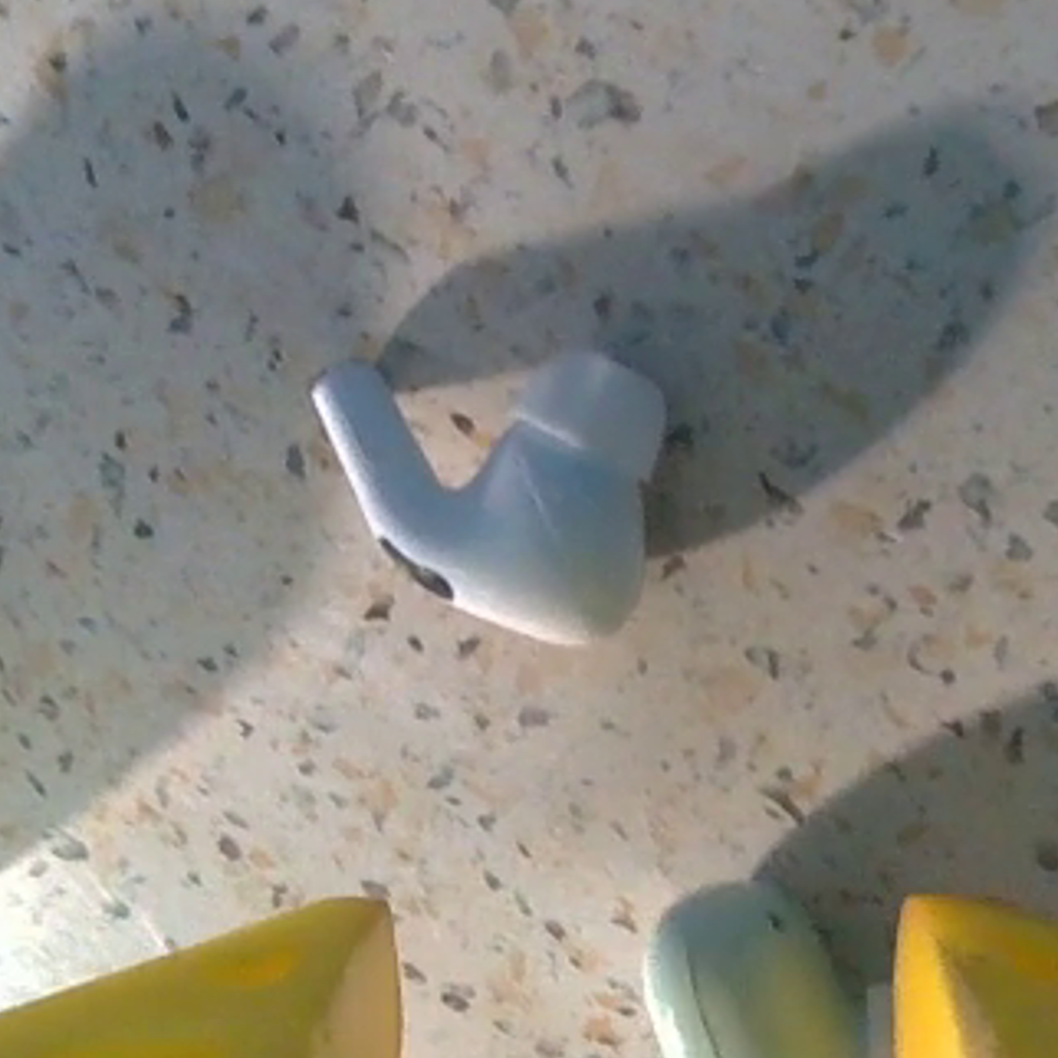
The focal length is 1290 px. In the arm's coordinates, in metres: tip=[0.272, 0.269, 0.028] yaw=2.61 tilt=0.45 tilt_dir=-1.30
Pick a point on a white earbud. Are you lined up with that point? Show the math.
White earbud: pixel (530, 547)
Spot straight below the gripper: (697, 885)
Gap right in the picture ~ -0.010 m
Gap up in the picture ~ 0.030 m
Picture right, in the arm's axes = (cos(yaw), sin(yaw)) = (cos(2.61), sin(2.61)) = (-0.862, 0.507)
Picture up, in the arm's axes = (-sin(yaw), cos(yaw)) = (-0.507, -0.862)
Move = gap right * picture right + gap up * picture up = -0.010 * (-0.862, 0.507) + 0.030 * (-0.507, -0.862) = (-0.007, -0.031) m
Target = tip + move = (0.272, 0.269) + (-0.007, -0.031) = (0.265, 0.238) m
Distance to move = sqrt((-0.007)**2 + (-0.031)**2) = 0.032 m
Lined up (within 0.02 m)? 0.032 >= 0.02, so no
